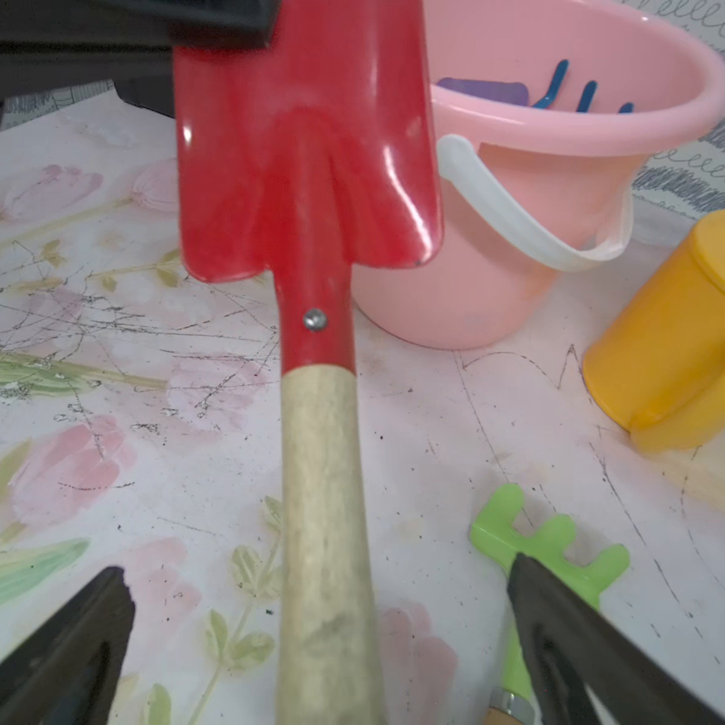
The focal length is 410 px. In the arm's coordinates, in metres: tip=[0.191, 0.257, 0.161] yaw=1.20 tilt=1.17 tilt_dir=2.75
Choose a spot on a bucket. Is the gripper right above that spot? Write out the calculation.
Bucket: pixel (536, 170)
Going straight down, the gripper lands at: (318, 585)
Error right in the image ≈ 0.099 m
Error up in the image ≈ 0.157 m
Image right, in the arm's axes = (cos(yaw), sin(yaw)) = (cos(1.20), sin(1.20)) = (0.362, 0.932)
Image up, in the arm's axes = (-sin(yaw), cos(yaw)) = (-0.932, 0.362)
Move = error right × image right + error up × image up = 0.099 × (0.362, 0.932) + 0.157 × (-0.932, 0.362) = (-0.110, 0.149) m
New position = tip + move = (0.191, 0.257) + (-0.110, 0.149) = (0.081, 0.406) m
Distance to move = √((-0.110)² + 0.149²) = 0.185 m
Lined up (within 0.02 m)? 0.185 ≥ 0.02, so no
